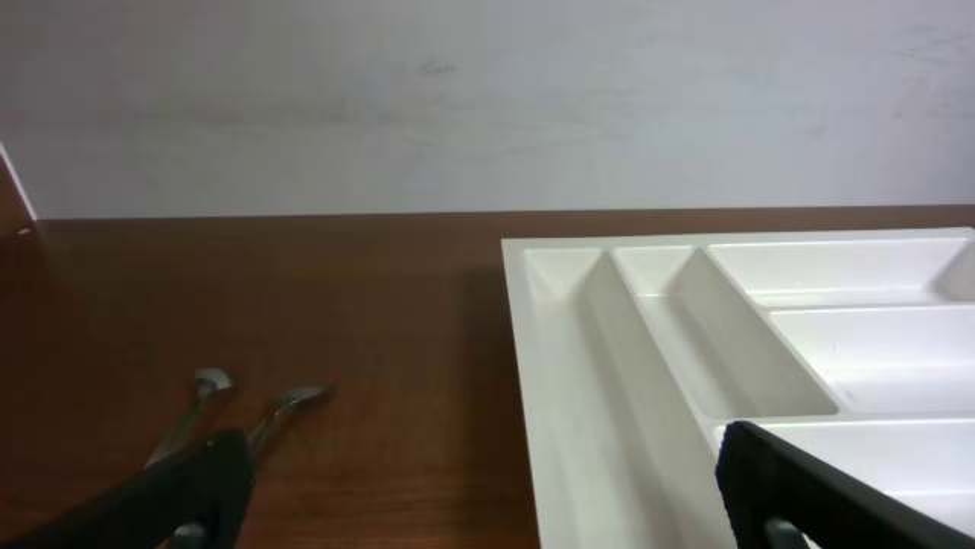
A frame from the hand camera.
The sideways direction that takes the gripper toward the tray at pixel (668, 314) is right.
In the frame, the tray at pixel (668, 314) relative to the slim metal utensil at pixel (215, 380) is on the right.
